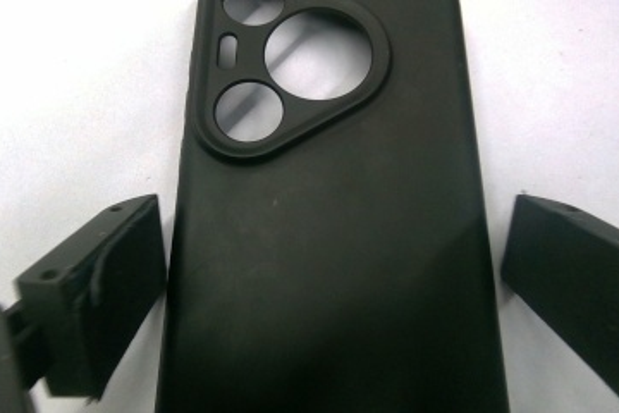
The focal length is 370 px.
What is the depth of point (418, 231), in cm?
9.0
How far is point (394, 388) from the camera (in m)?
0.075
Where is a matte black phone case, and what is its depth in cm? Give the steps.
Position in the image: (332, 308)
Endpoints: (177, 206), (484, 206)
Span in the image = 484 - 177 = 307 px
Real span: about 7.1 cm
Distance = focal length * real span / span in the image = 370 * 7.1 / 307 = 8.6 cm
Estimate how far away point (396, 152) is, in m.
0.095
